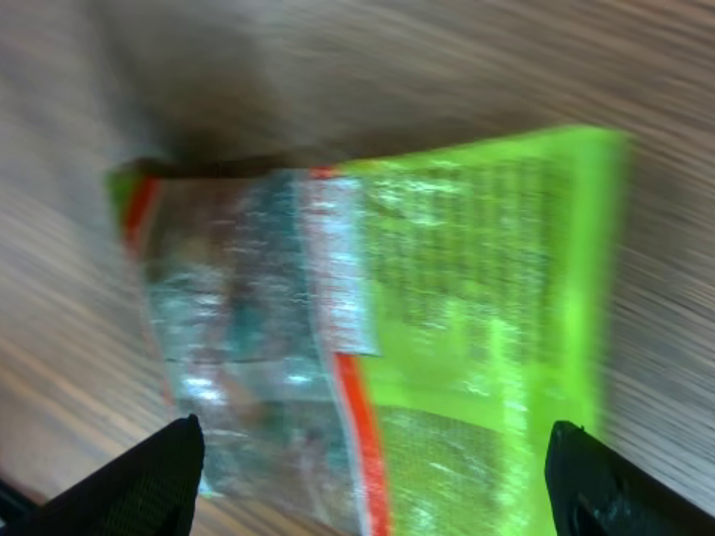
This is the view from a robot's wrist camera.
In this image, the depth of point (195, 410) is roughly 17.0 centimeters.
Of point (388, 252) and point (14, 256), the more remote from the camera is point (14, 256).
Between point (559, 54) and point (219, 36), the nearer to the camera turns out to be point (559, 54).
